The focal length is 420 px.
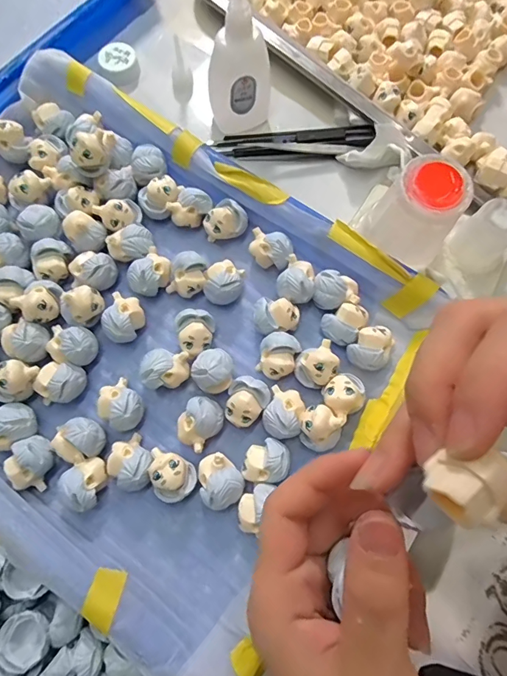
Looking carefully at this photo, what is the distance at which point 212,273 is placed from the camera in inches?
10.32

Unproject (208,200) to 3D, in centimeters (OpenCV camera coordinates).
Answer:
(-3.0, -9.0, 27.6)

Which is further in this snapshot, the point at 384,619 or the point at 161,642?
the point at 161,642

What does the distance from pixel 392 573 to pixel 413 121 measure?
0.299 m

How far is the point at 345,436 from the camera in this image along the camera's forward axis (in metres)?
0.237

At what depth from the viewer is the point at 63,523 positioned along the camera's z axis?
0.749 feet

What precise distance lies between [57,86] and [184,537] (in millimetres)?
309

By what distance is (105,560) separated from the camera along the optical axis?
0.219 metres

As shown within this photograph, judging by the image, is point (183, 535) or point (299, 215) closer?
point (183, 535)

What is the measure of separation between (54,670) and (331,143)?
35.2 cm

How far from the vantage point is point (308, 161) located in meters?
0.308

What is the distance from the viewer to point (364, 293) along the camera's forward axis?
275 millimetres

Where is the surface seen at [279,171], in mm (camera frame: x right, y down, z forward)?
(19, -122, 308)

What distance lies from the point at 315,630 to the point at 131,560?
119 millimetres

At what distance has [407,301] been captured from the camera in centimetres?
25.9

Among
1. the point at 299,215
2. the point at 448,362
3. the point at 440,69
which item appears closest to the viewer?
the point at 448,362

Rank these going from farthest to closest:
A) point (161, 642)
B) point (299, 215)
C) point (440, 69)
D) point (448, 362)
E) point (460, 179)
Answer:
point (440, 69), point (299, 215), point (460, 179), point (161, 642), point (448, 362)

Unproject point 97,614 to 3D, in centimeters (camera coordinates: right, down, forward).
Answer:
(-7.4, 13.2, 20.1)

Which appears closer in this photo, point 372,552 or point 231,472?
point 372,552

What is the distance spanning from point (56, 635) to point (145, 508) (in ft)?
0.222

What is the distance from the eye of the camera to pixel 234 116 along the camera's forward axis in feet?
0.993

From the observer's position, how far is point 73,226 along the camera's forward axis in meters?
0.259

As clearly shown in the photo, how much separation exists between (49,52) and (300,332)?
25.7 cm
